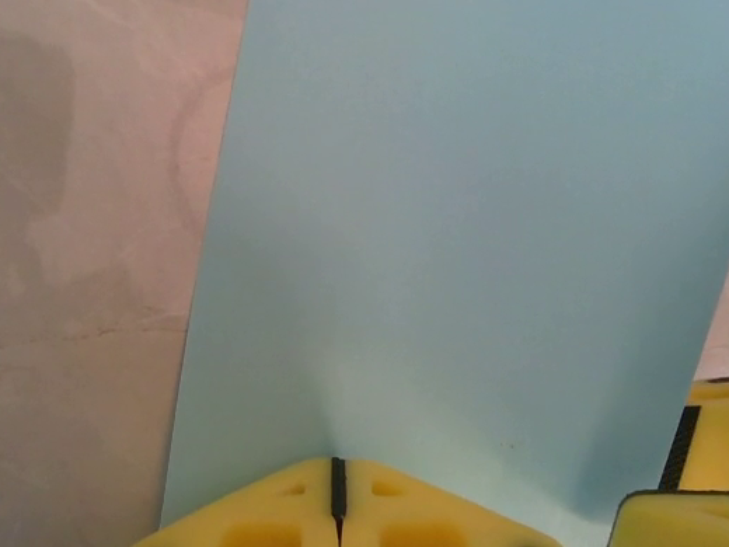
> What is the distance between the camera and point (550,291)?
0.117 metres.
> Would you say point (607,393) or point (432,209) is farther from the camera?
Point (607,393), it's more distant.
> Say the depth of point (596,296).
I'd say 0.127 metres.
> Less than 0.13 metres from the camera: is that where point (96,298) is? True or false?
True
